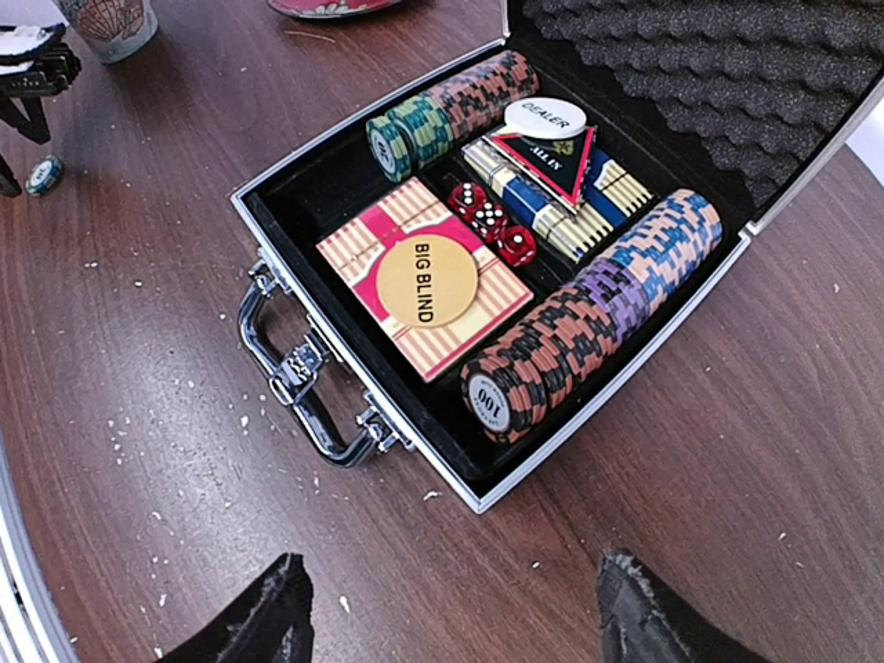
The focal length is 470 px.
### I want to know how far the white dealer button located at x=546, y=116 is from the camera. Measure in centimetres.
It's about 24.2 centimetres away.

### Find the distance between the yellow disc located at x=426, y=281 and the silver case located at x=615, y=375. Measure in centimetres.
My estimate is 9.6 centimetres.

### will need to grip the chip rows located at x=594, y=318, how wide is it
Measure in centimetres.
It's about 3.7 centimetres across.

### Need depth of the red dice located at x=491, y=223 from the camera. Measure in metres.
0.236 metres.

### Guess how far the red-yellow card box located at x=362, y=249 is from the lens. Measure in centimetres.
Somewhere near 22.7 centimetres.

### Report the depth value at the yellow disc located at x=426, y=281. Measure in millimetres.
Roughly 216 millimetres from the viewpoint.

